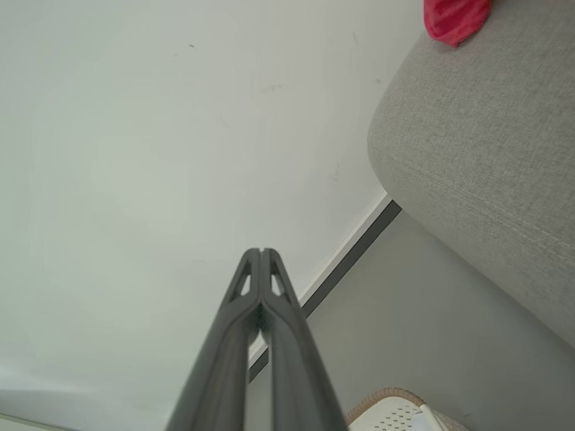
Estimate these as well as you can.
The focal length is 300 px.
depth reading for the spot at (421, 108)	31.7 cm
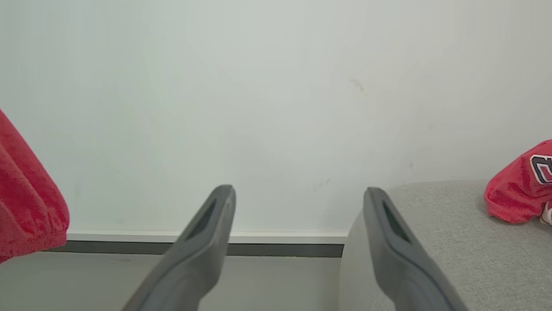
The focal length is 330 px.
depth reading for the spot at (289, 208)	76.3 cm
